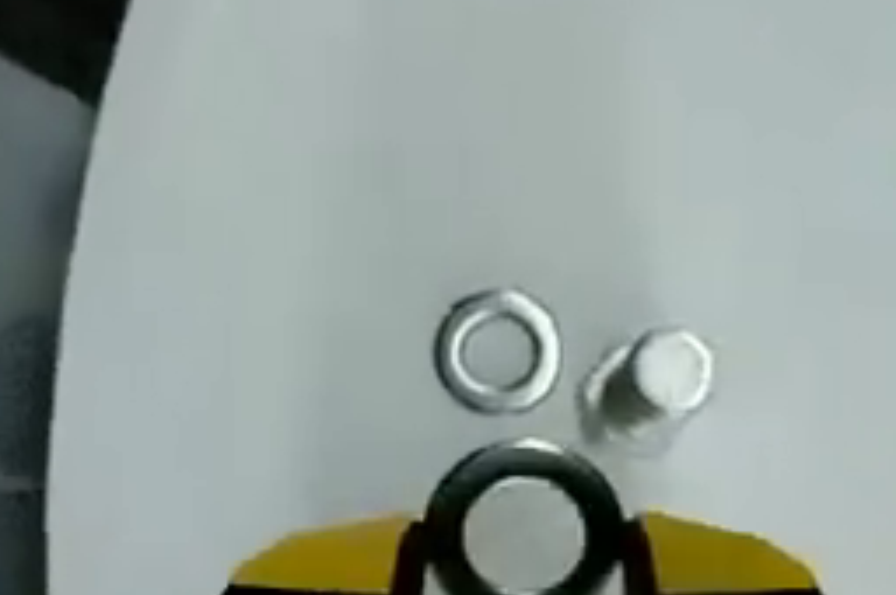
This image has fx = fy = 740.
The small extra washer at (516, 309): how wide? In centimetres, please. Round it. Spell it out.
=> four centimetres
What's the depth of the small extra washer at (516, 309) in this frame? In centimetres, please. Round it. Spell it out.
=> twenty-two centimetres
